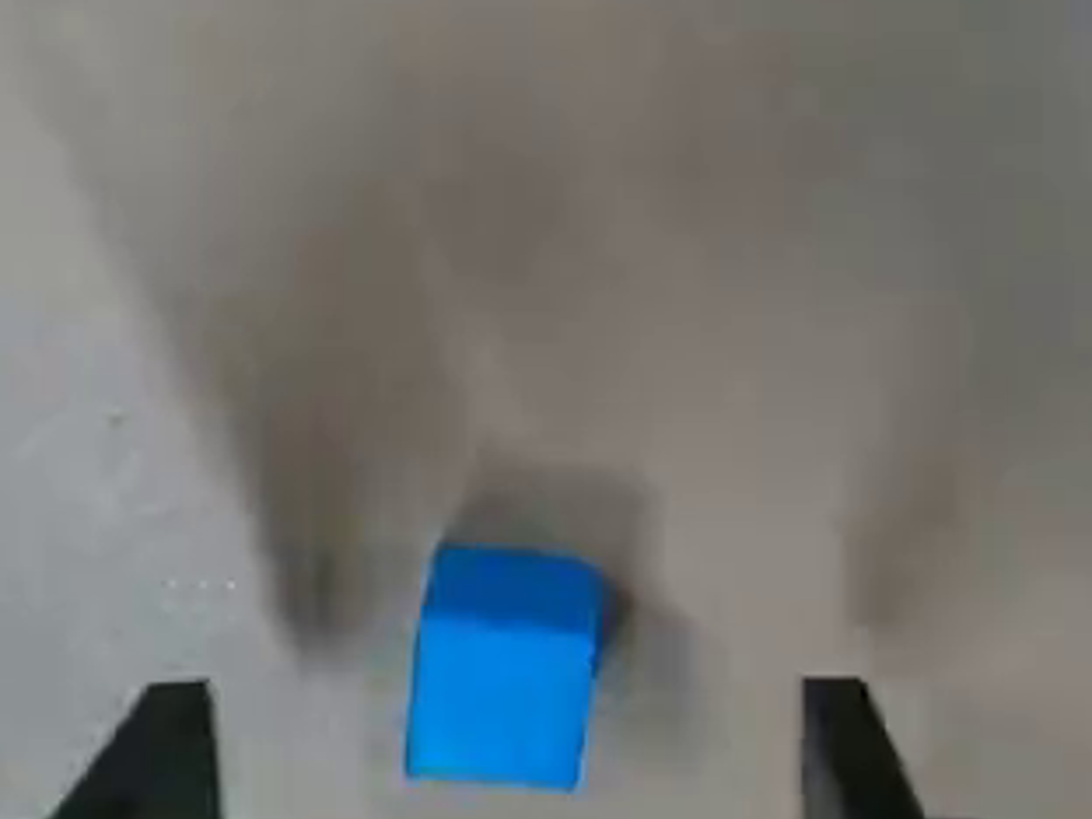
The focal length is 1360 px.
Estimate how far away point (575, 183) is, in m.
0.156
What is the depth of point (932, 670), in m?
0.169
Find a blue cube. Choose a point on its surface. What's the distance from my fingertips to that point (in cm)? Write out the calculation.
Where the fingertips would meet: at (518, 715), depth ≈ 15.6 cm
Blue cube: at (512, 617), depth ≈ 15.3 cm
Forward = object depth - fingertip depth = 15.3 - 15.6 = -0.3 cm
Right of the fingertips ≈ 0.0 cm
Down from the fingertips ≈ -1.2 cm
Distance = sqrt(forward^2 + right^2 + down^2) = sqrt((-0.3)^2 + 0.0^2 + (-1.2)^2) = 1.2 cm
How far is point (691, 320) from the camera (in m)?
0.160
